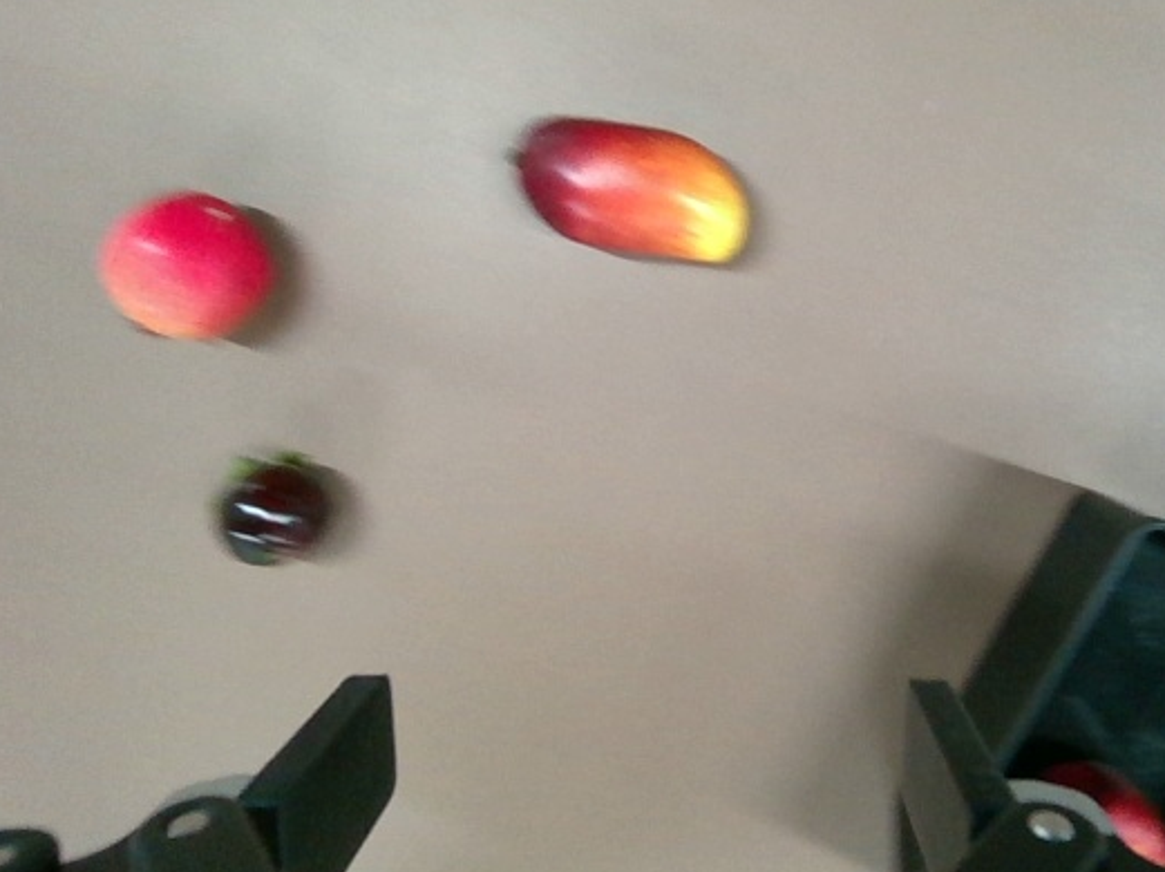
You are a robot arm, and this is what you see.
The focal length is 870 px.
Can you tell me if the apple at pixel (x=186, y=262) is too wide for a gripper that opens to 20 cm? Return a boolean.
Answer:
false
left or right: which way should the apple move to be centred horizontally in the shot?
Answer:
right
